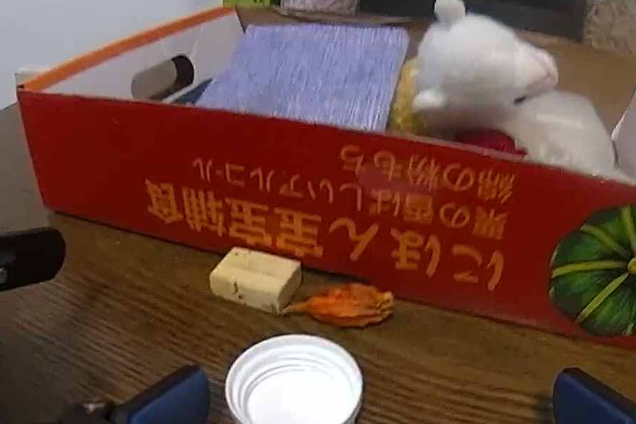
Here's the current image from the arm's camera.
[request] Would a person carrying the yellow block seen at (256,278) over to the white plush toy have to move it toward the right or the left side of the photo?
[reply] right
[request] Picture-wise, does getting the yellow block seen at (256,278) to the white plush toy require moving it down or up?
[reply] up
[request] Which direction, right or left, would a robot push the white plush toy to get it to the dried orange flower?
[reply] left
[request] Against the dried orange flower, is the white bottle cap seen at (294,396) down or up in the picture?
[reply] down
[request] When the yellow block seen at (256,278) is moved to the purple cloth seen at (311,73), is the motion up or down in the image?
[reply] up
